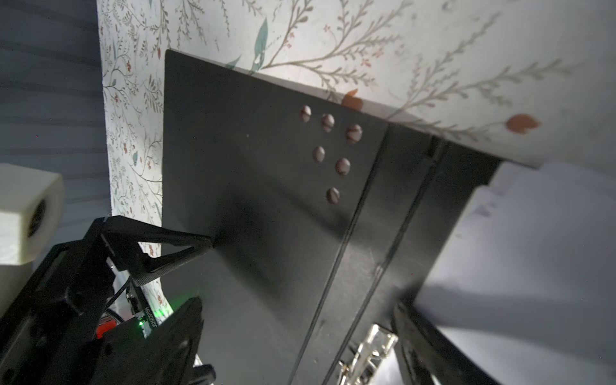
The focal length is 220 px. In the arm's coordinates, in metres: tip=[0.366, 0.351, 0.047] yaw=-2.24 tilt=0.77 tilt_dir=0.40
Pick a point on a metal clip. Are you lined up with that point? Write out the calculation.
Metal clip: at (373, 346)
Spot straight below the gripper: (330, 281)
Gap right in the image ≈ 0.025 m
Gap up in the image ≈ -0.020 m
Image right, in the arm's axes = (cos(yaw), sin(yaw)) = (cos(-2.24), sin(-2.24)) = (-0.620, -0.784)
Image up, in the arm's axes = (-sin(yaw), cos(yaw)) = (0.784, -0.620)
Move = gap right × image right + gap up × image up = 0.025 × (-0.620, -0.784) + (-0.020) × (0.784, -0.620) = (-0.031, -0.007) m
Goal = tip + move = (0.366, 0.351) + (-0.031, -0.007) = (0.335, 0.344) m
Length of the move = √((-0.031)² + (-0.007)²) = 0.032 m
Lined up (within 0.02 m)? 0.032 ≥ 0.02, so no
